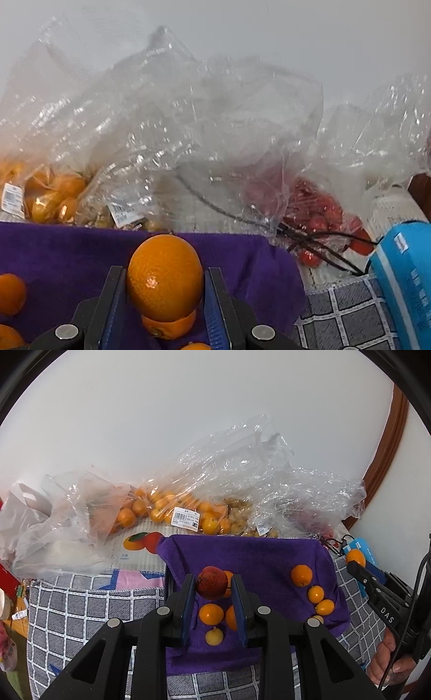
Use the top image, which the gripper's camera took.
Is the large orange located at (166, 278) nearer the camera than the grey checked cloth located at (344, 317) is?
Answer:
yes
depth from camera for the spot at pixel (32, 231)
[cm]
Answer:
26.7 centimeters
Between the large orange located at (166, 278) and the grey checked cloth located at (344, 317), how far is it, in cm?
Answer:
21.6 centimeters
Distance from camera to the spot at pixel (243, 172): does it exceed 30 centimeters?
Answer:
no
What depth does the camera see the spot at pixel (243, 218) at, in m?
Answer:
0.304 meters
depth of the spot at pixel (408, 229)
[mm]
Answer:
240 millimeters
